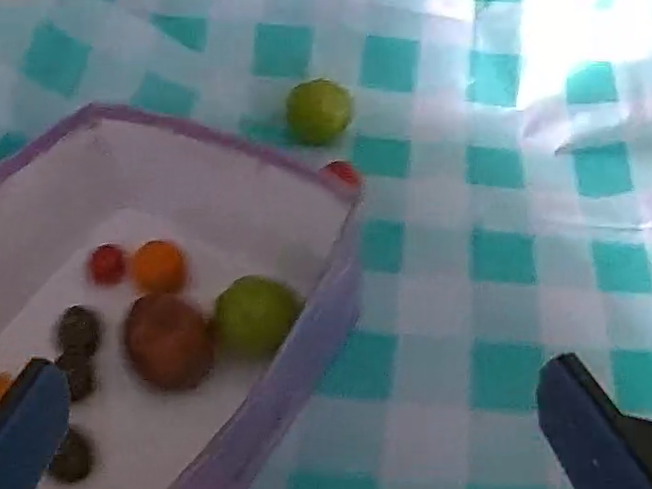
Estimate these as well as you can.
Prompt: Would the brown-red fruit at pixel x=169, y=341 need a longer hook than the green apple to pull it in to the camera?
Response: no

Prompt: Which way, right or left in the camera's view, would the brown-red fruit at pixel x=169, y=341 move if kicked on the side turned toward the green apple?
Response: left

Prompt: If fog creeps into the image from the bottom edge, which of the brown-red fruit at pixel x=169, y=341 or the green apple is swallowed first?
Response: the brown-red fruit

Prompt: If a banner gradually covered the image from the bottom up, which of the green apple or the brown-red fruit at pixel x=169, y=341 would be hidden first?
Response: the brown-red fruit

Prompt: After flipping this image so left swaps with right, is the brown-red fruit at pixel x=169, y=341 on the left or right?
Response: right

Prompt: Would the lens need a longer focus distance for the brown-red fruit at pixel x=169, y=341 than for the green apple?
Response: no

